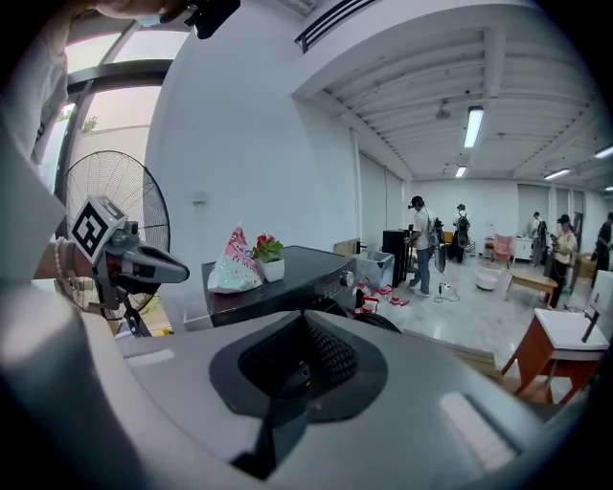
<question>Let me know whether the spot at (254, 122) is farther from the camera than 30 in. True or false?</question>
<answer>True.</answer>
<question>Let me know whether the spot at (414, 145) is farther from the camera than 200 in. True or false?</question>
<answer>False.</answer>
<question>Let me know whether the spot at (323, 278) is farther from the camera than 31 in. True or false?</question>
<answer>False.</answer>
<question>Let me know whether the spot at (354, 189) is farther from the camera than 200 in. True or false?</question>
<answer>False.</answer>
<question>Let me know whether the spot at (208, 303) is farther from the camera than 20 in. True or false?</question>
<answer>False.</answer>
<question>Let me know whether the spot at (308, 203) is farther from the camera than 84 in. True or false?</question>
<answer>False.</answer>
